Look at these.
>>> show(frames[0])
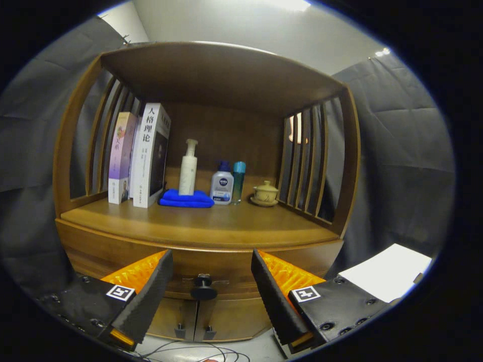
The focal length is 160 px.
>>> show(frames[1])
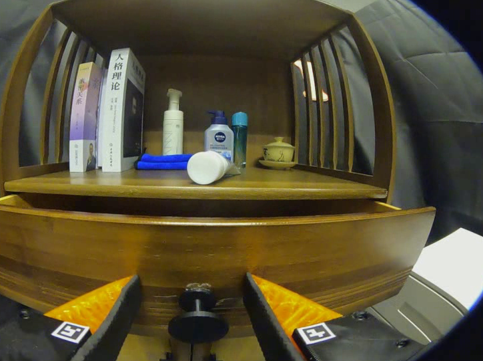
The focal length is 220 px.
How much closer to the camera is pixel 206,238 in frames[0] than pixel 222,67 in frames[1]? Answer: 32.4 cm.
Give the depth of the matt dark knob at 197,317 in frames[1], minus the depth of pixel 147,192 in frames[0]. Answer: -20.5 cm.
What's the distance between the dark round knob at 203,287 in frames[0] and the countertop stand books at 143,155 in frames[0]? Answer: 29.9 cm.
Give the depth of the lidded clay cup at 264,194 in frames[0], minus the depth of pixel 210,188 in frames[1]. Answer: 28.5 cm.
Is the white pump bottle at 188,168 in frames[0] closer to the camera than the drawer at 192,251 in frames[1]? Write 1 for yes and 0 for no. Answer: 0
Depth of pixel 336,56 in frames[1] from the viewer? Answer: 34.6 cm.
